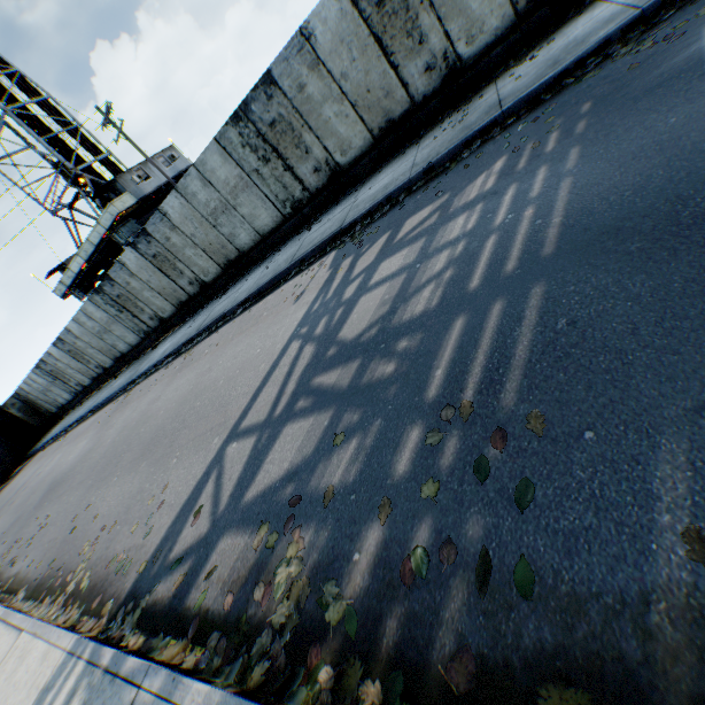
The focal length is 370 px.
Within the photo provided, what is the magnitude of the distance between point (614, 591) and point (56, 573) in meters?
7.97

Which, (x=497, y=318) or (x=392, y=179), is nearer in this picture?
(x=497, y=318)

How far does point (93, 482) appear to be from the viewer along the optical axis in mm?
8546

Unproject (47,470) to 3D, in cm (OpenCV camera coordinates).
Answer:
(-1271, 490, 1529)

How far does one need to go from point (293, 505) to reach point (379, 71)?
31.3ft

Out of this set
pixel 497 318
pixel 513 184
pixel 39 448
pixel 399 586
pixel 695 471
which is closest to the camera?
pixel 695 471

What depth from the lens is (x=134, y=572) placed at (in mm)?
4305

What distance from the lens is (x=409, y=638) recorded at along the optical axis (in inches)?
74.2

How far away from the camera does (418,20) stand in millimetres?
7730

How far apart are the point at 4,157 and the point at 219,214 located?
2932 centimetres

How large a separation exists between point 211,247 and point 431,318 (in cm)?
1162

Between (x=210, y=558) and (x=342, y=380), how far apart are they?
7.02 ft

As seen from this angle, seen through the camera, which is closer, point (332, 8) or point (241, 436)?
point (241, 436)

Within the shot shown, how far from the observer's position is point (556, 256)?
3.09m

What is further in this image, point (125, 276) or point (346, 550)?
point (125, 276)

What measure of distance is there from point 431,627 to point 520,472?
92 cm

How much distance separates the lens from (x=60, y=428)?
22.4 metres

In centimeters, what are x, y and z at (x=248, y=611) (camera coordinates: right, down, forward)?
(-77, 192, 273)

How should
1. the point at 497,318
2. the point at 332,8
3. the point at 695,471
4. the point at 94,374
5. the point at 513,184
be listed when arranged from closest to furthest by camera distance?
the point at 695,471 < the point at 497,318 < the point at 513,184 < the point at 332,8 < the point at 94,374

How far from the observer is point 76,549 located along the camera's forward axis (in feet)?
20.4

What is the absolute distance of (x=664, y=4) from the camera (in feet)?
16.0

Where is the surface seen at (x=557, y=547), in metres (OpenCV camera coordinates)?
(0.96, 0.91, 1.73)

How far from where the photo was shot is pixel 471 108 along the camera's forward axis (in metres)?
7.57
